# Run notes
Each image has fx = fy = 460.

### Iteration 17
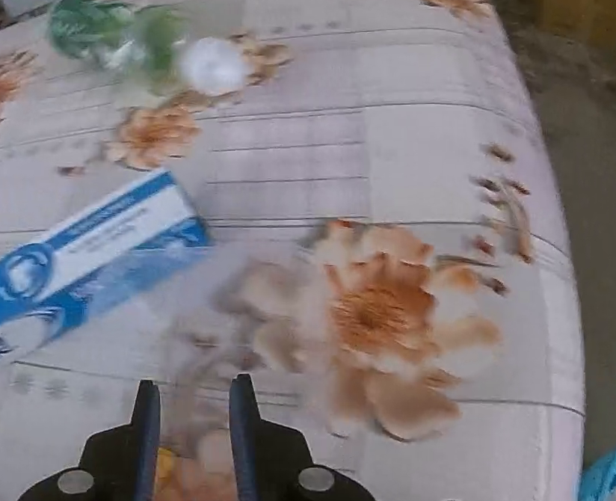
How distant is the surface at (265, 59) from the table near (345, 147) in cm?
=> 12.2 cm

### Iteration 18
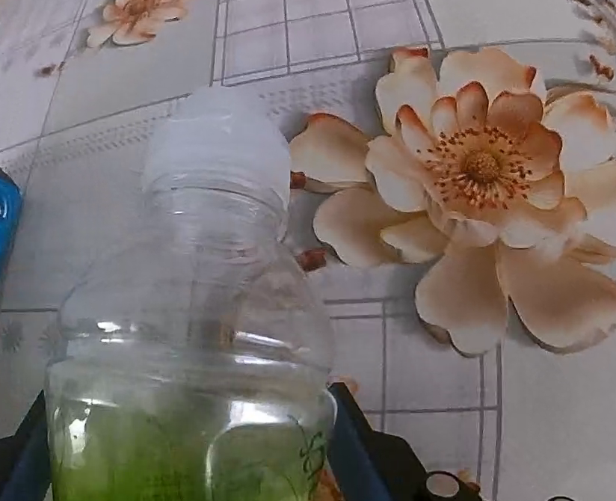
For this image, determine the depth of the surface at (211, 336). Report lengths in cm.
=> 8.5 cm
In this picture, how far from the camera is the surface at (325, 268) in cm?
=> 15.1 cm
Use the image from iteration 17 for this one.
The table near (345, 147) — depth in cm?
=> 29.0 cm
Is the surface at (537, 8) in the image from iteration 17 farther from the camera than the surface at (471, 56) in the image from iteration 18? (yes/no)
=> Yes
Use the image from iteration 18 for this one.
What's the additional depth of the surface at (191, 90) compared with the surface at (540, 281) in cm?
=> 6.2 cm
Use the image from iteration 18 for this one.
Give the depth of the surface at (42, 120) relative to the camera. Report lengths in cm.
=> 21.7 cm
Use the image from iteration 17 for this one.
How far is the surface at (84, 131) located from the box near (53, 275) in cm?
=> 16.7 cm
